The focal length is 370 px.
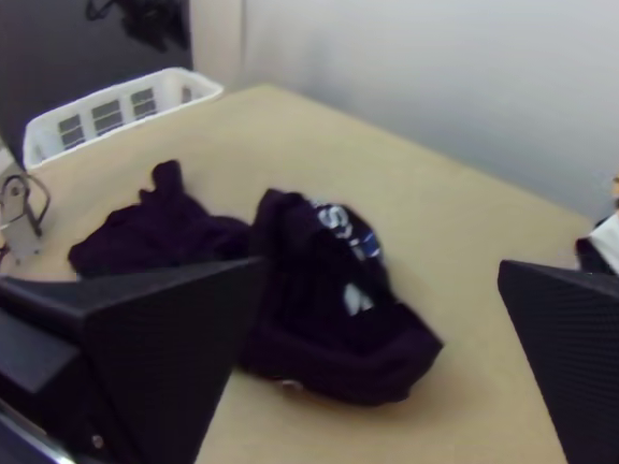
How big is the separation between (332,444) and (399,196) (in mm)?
372

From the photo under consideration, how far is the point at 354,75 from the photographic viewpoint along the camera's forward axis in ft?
2.845

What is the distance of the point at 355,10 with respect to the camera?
30.17 inches

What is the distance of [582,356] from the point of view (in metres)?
0.058

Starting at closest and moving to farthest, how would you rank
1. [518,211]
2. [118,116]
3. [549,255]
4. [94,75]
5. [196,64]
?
1. [549,255]
2. [518,211]
3. [118,116]
4. [94,75]
5. [196,64]

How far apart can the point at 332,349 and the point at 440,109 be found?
618mm

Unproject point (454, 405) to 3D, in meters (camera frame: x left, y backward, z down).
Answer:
(-0.120, -0.291, 0.162)

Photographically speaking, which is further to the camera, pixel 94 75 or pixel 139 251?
pixel 94 75

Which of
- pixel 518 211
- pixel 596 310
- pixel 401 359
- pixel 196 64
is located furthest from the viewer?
pixel 196 64

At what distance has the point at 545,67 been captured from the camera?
0.495m

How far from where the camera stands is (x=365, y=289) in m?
0.311

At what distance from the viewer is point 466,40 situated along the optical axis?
59.1 centimetres

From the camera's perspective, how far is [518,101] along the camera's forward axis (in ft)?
1.873

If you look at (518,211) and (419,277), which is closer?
(419,277)

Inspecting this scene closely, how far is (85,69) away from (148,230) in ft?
4.489

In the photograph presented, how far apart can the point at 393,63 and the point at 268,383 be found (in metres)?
0.712

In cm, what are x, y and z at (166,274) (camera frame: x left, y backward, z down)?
(3.2, -7.7, 1.0)

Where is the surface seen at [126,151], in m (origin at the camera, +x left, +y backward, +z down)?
(0.390, -0.693, -0.148)

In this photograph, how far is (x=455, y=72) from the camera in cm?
64.6

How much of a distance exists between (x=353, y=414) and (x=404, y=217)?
0.291 meters

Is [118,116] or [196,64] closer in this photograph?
[118,116]

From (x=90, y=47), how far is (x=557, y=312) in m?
1.816

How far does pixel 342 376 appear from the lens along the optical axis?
26.9 centimetres
